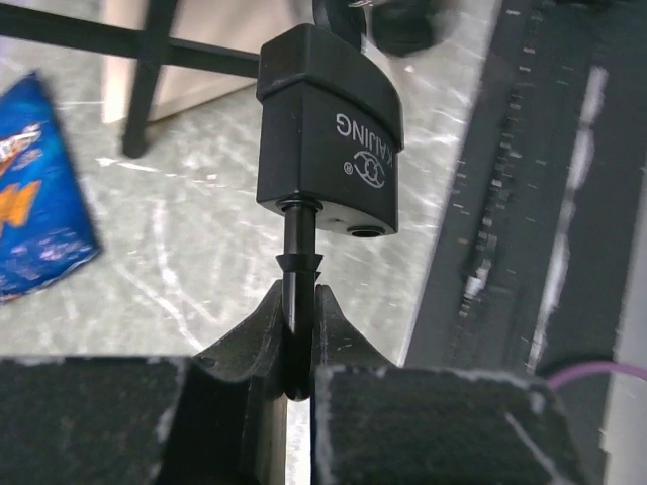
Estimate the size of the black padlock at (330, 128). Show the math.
Actual size: about 5.7 cm
Opposite edges: (330, 32), (330, 229)
Size in pixels = 229 - 32 = 197 px
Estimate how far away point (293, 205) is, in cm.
10.4
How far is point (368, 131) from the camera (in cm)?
11.6
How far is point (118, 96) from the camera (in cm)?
47.4
